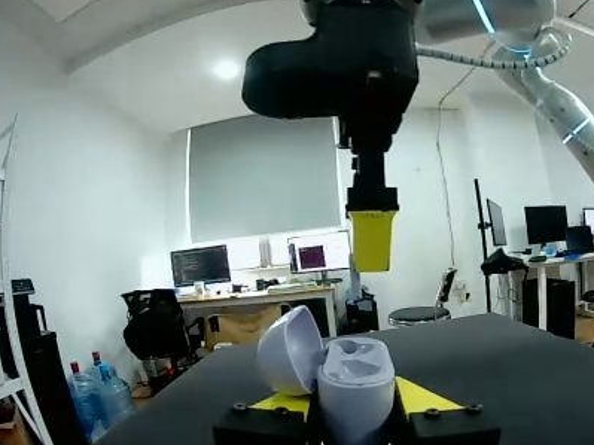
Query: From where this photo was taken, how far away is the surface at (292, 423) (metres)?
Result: 0.07 metres
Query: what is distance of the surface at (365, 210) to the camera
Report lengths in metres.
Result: 0.16 metres
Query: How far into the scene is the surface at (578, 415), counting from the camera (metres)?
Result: 0.16 metres
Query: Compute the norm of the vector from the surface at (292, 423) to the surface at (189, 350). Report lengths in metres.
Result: 2.15 metres
